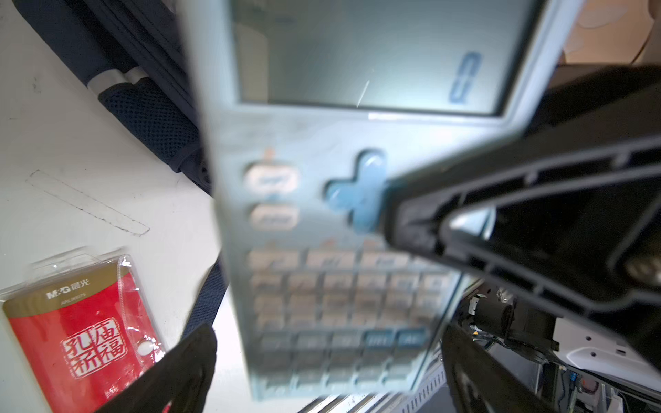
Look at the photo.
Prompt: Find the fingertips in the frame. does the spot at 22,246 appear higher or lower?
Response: higher

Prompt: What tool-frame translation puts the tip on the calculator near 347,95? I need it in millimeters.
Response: 4 to the right, 85 up and 8 back

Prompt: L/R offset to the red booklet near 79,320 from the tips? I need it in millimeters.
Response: 213 to the left

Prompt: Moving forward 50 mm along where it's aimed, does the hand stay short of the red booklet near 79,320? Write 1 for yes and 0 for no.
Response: 1

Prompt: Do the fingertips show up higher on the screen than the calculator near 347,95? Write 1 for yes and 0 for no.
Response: 0

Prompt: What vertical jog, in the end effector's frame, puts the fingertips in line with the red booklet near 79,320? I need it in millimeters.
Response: 82 down

